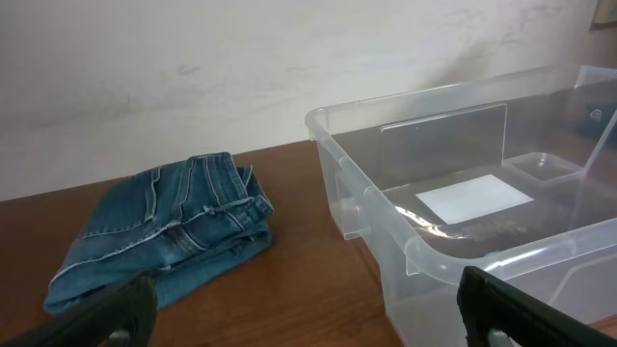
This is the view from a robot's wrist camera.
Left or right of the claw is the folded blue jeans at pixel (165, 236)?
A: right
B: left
B
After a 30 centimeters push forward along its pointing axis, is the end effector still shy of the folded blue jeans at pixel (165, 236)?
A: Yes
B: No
B
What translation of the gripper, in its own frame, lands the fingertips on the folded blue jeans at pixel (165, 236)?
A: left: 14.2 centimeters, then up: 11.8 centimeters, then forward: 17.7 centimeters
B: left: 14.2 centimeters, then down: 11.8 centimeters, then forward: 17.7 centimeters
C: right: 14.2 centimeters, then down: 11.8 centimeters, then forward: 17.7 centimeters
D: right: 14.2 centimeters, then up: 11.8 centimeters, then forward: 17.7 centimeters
B
